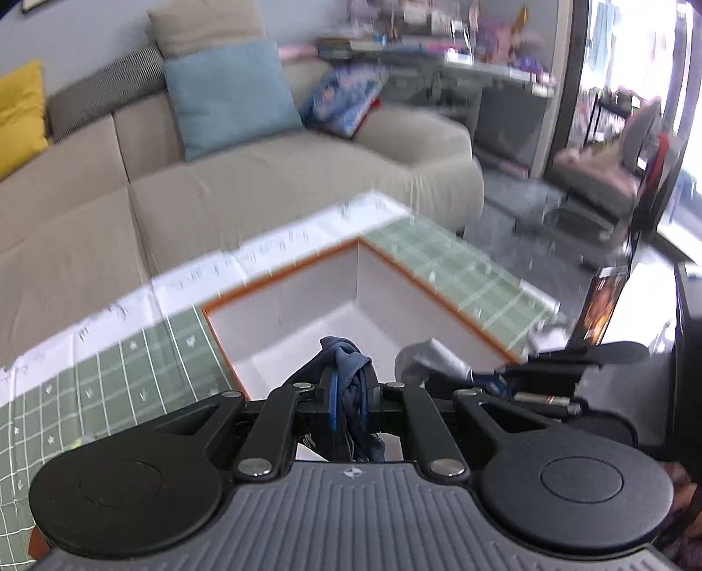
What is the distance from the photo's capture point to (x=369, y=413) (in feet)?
0.314

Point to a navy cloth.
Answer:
(349, 358)

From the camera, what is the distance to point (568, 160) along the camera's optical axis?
993 millimetres

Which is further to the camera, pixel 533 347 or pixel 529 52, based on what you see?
pixel 529 52

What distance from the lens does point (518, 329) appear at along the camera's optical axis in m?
0.426

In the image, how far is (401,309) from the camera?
384 mm

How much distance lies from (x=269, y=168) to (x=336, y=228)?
338 mm

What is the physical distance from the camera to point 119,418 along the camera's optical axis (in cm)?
31.3

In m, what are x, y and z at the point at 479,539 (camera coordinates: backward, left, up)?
(-0.038, -0.020, -0.039)

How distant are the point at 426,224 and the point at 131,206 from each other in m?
0.758

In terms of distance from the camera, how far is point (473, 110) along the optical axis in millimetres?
1773

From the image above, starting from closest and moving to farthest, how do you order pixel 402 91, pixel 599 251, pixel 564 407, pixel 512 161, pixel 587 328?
pixel 564 407
pixel 587 328
pixel 599 251
pixel 402 91
pixel 512 161

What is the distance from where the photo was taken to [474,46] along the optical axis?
1371 millimetres

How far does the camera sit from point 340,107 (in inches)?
38.12

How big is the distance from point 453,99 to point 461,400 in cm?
213.5

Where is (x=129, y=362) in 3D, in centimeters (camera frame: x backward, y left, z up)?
(-37.6, 31.4, -9.8)

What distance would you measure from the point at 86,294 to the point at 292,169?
0.572m

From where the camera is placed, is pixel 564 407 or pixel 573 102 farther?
pixel 573 102
